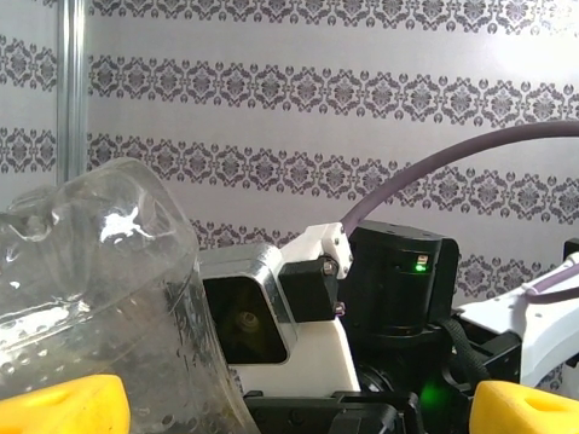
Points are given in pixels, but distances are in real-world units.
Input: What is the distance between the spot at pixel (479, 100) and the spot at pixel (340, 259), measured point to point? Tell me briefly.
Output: Somewhere around 61.5 cm.
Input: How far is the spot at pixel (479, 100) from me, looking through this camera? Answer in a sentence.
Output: It's roughly 71.2 cm from the lens.
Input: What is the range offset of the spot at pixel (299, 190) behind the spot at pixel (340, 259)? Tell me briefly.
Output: Around 59.6 cm, I think.
